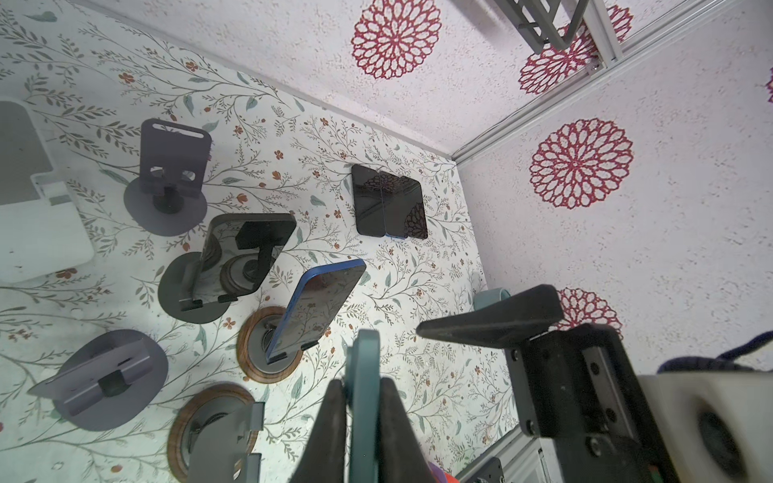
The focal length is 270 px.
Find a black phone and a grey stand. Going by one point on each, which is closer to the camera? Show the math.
Black phone: pixel (366, 180), depth: about 56.4 cm
Grey stand: pixel (210, 312), depth: about 33.4 cm
Depths: 33.4 < 56.4
Closer to the camera: grey stand
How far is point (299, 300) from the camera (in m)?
0.24
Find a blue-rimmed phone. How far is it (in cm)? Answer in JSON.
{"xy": [328, 282], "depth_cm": 24.5}
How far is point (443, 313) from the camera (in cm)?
60.6
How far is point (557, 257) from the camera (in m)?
0.71
